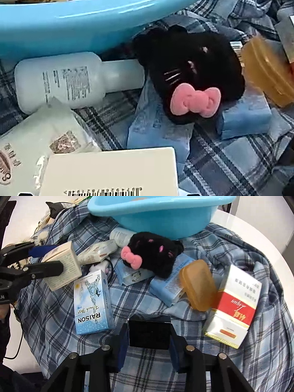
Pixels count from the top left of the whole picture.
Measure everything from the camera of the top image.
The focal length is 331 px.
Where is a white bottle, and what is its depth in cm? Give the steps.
Location: (67, 81)
Opposite edges: (76, 52), (82, 108)
Apparent size = √((82 − 76)² + (108 − 52)²) = 56 px
Actual size ≈ 3.8 cm
Depth = focal length × actual size ÷ apparent size = 331 × 3.8 ÷ 56 = 22.5 cm
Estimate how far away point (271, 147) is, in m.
0.228
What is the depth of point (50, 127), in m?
0.191
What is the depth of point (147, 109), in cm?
22.1
